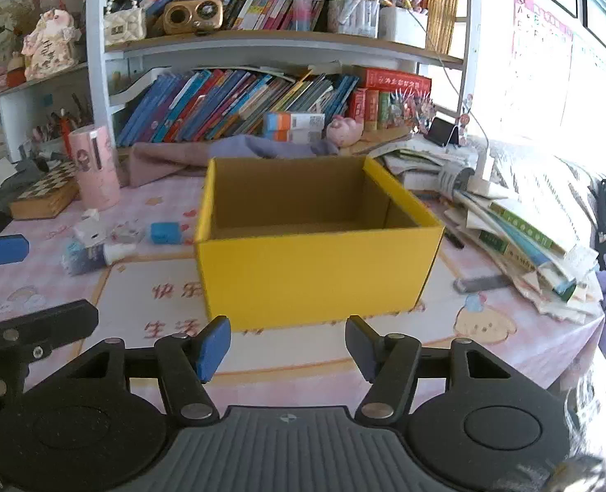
* **far object the blue-and-white tube at [91, 257] vs the small blue block at [165, 233]:** the small blue block
* **distance from camera to the black pen at [455, 238]:** 487 millimetres
* **which nearer the yellow cardboard box at [317, 279] vs the pink cylinder at [94, 166]:** the yellow cardboard box
* **closest to lens, the surface at [397, 53] or the white charger cube at [91, 232]:** the white charger cube at [91, 232]
* **closest to lens, the surface at [332, 294] or the chessboard box at [45, 193]:** the surface at [332, 294]
